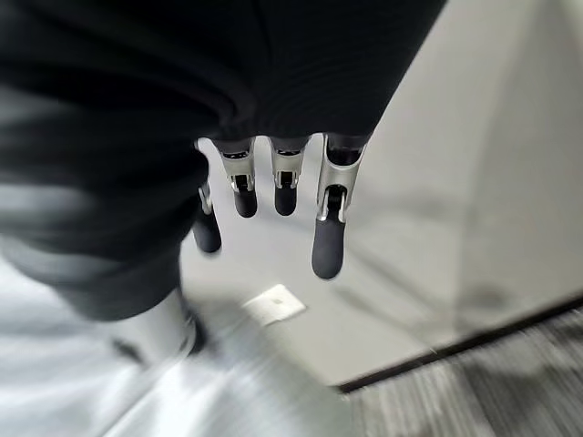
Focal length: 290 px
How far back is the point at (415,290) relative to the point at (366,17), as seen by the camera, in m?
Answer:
0.53 m
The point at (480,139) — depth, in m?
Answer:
0.40 m
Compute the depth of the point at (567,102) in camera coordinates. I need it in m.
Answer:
0.36 m
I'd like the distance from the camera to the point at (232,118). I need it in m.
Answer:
0.07 m
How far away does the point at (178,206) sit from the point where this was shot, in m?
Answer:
0.08 m
